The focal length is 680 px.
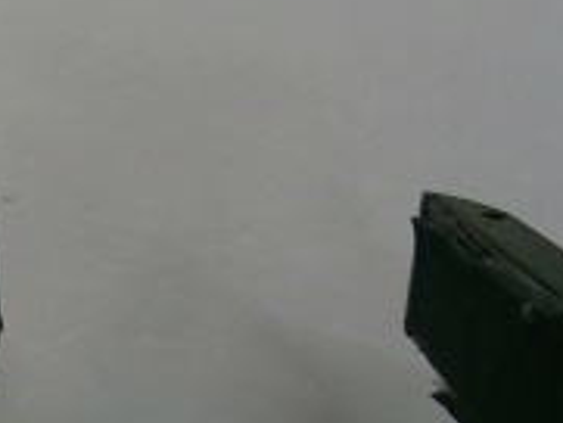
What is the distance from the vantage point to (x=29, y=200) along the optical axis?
0.445 ft

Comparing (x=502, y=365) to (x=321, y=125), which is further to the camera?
(x=321, y=125)

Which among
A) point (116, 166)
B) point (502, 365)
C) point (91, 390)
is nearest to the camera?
point (502, 365)

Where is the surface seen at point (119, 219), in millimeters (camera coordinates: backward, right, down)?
(-138, -34, 2)

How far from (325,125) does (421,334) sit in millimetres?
71

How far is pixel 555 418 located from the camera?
2.96 inches

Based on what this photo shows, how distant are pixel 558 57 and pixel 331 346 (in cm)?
9.9

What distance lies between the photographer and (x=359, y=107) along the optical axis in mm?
163

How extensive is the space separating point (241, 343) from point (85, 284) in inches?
1.27

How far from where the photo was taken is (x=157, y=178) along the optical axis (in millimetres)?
144

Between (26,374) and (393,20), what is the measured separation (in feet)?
0.407

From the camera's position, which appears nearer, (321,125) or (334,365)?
(334,365)

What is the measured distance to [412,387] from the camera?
5.22 inches

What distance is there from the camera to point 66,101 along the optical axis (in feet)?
0.491

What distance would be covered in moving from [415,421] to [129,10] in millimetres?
114

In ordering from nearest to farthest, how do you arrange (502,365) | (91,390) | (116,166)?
1. (502,365)
2. (91,390)
3. (116,166)

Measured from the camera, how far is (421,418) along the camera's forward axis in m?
0.130

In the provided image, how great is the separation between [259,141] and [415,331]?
0.066 m

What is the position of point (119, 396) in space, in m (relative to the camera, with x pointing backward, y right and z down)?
(-0.121, -0.029, 0.034)

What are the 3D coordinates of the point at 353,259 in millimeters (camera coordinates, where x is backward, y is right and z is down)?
(-143, 14, 10)

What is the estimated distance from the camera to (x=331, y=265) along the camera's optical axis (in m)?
0.142

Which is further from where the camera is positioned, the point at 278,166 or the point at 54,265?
the point at 278,166

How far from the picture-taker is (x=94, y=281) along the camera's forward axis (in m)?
0.130
